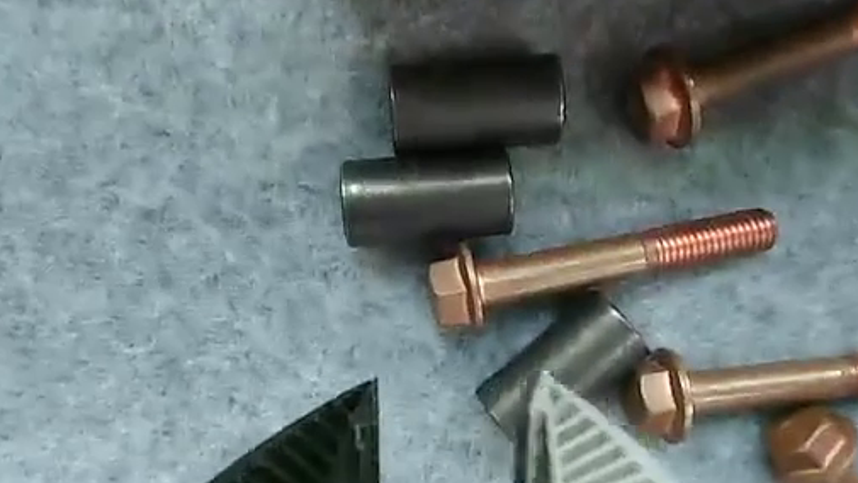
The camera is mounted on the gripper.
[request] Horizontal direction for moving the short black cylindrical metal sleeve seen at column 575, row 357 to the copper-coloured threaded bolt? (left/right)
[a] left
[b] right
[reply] [b] right
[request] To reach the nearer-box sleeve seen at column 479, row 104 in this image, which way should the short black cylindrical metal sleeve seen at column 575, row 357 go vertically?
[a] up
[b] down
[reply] [a] up
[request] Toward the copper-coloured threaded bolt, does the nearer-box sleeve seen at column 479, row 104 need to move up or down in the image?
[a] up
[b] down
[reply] [b] down
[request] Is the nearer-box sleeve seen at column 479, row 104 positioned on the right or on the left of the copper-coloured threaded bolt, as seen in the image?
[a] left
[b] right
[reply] [a] left
